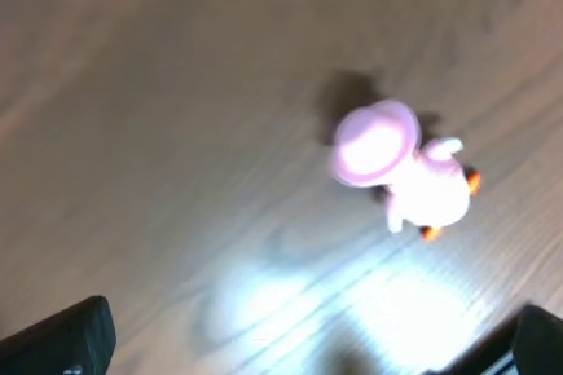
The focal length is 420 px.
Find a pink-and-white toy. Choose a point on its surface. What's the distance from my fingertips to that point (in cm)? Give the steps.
Where the fingertips would meet: at (309, 335), depth ≈ 9.5 cm
Pink-and-white toy: at (379, 158), depth ≈ 26.9 cm
Forward = object depth − fingertip depth = 26.9 − 9.5 = 17.4 cm
Right of the fingertips ≈ 4.4 cm
Down from the fingertips ≈ -5.0 cm
Distance = √(forward² + right² + down²) = √(17.4² + 4.4² + (-5.0)²) = 18.6 cm
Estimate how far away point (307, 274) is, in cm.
33.6
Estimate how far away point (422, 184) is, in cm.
28.7
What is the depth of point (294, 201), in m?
0.322
